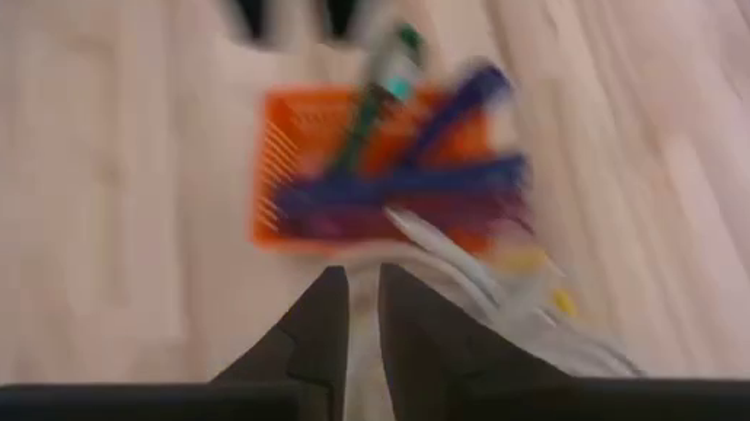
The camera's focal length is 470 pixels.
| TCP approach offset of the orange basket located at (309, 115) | 25.9 cm |
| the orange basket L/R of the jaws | left |
